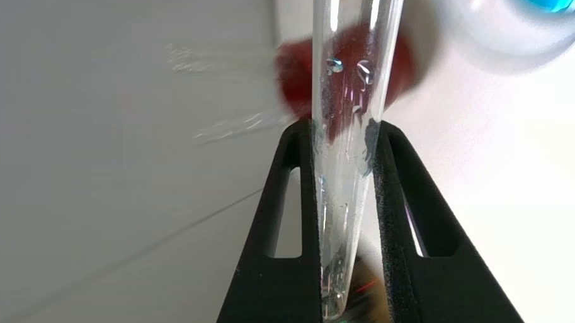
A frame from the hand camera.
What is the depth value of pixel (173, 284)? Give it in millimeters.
approximately 733 mm

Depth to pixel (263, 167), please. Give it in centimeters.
approximately 67.2 cm

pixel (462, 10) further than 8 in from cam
yes

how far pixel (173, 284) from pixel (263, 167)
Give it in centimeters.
approximately 27.0 cm

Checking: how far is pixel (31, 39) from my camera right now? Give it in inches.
approximately 15.0 in

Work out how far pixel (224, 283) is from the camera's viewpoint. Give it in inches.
approximately 32.5 in

